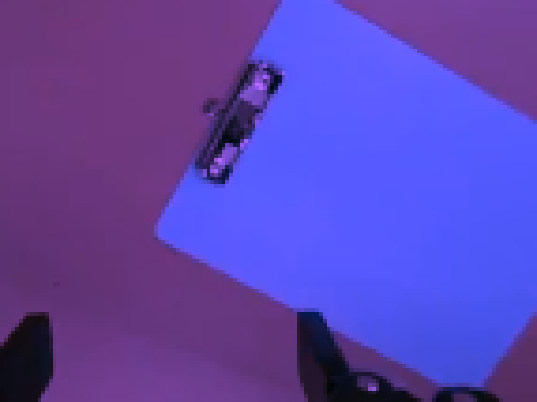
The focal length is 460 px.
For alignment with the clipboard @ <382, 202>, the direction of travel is right.
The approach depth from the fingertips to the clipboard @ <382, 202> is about 21.0 cm.
